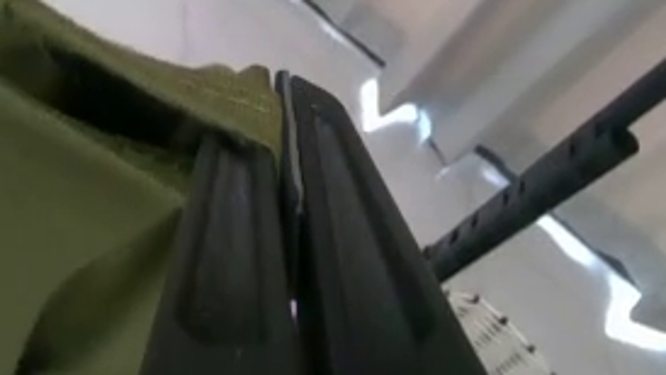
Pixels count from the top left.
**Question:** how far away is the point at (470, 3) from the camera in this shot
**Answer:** 137.1 cm or so.

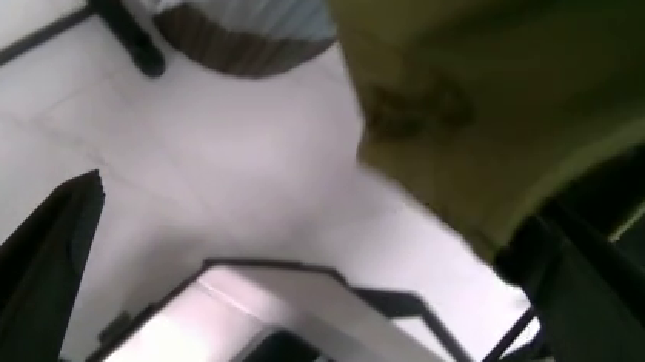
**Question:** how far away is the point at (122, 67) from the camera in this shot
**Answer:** 76.7 cm or so.

